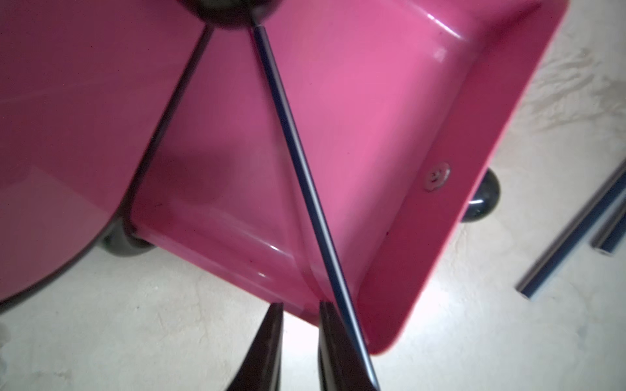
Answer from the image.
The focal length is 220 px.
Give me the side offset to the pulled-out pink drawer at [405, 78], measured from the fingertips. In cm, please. Roughly 5.7 cm right.
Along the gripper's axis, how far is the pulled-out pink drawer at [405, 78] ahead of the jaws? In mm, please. The pulled-out pink drawer at [405, 78] is 78 mm ahead.
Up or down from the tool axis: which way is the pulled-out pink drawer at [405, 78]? In the gripper frame, pointing straight at the pulled-out pink drawer at [405, 78] requires the gripper to move up.
